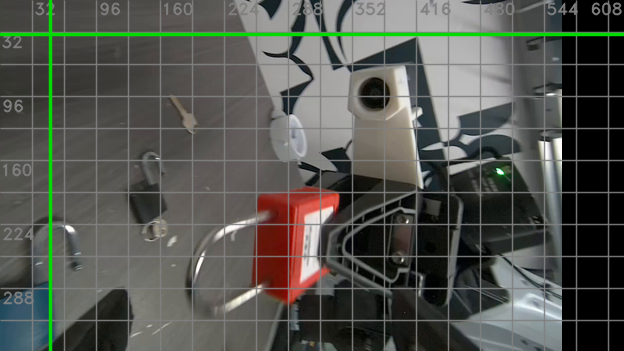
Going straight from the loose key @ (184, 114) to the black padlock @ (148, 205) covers 12.4 cm.
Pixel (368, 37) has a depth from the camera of 53.3 cm.
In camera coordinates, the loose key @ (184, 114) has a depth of 32.5 cm.
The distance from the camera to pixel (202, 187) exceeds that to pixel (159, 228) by 6.8 cm.
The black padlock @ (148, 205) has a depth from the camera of 24.9 cm.
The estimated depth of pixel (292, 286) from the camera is 11.5 cm.
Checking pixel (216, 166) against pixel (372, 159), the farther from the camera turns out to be pixel (216, 166).
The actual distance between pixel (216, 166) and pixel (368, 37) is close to 39.5 cm.
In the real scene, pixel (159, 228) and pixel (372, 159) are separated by 20.8 cm, point to point.
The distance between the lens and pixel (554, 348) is 31.3 cm.
